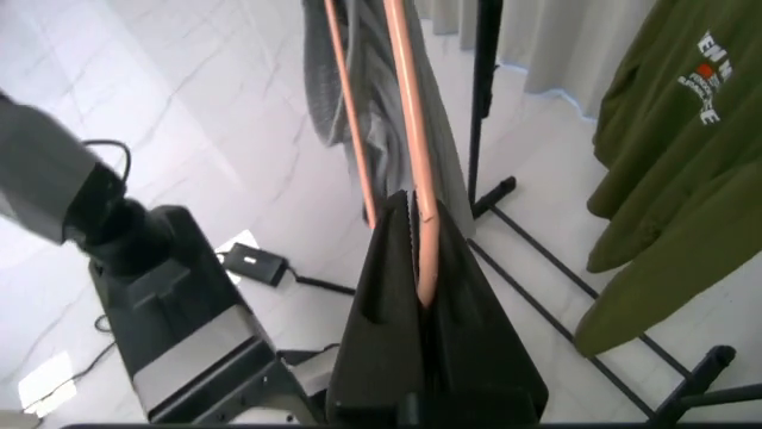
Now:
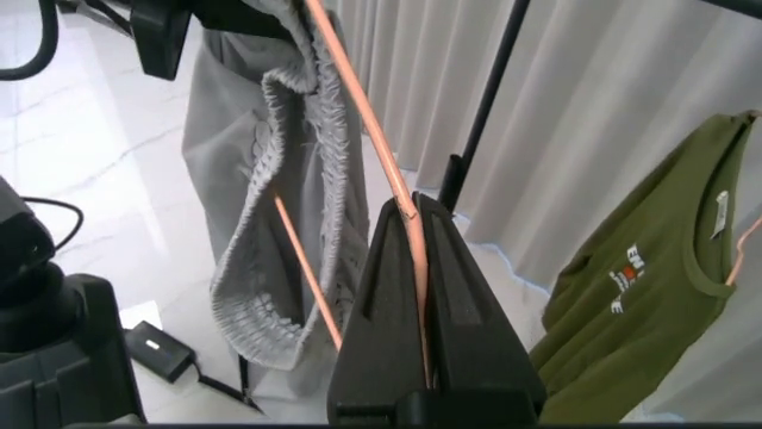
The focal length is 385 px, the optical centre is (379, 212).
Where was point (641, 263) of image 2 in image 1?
[722, 54]
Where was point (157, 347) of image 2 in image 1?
[254, 261]
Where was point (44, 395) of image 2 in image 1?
[169, 301]
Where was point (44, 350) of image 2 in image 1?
[154, 270]
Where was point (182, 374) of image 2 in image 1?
[282, 279]
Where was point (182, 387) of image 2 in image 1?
[284, 289]
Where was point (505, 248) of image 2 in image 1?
[570, 89]
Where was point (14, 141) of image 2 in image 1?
[79, 114]
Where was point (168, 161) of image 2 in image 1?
[210, 94]
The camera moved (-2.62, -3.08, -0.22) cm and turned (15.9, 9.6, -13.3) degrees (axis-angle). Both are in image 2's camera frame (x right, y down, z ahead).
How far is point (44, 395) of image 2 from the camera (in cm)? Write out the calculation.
Same point in image 1: (169, 301)
Lens distortion: too large to triangulate
Estimated depth ≈ 38.9 cm
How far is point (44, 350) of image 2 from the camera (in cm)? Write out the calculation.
Same point in image 1: (154, 270)
Lens distortion: too large to triangulate
Estimated depth ≈ 41.5 cm
